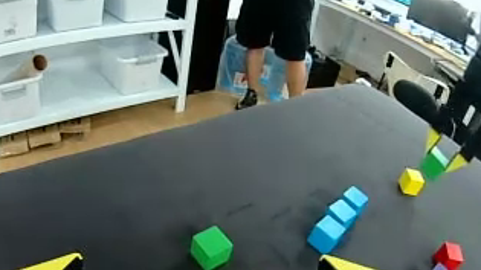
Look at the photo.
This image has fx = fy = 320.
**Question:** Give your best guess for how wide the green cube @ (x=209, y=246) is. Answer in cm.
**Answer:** 3.8 centimeters

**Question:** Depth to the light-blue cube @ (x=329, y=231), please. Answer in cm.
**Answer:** 33.4 centimeters

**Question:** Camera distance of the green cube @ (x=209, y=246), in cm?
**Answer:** 30.4 centimeters

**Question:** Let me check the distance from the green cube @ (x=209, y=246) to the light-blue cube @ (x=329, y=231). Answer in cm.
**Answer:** 14.0 centimeters

